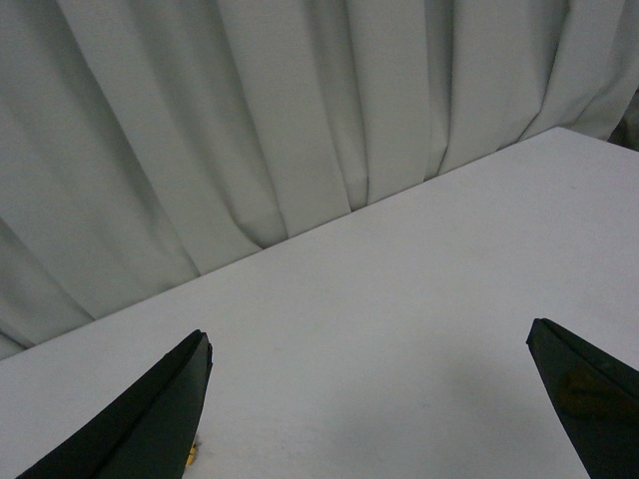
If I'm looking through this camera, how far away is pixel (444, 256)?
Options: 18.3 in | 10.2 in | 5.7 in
18.3 in
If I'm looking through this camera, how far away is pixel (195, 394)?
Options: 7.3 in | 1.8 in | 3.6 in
3.6 in
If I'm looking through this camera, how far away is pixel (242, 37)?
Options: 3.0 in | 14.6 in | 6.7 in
14.6 in
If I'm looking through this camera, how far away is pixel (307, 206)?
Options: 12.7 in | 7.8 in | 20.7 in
20.7 in
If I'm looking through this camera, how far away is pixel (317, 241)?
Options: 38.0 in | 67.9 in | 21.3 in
21.3 in
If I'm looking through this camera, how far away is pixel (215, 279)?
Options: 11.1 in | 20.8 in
20.8 in
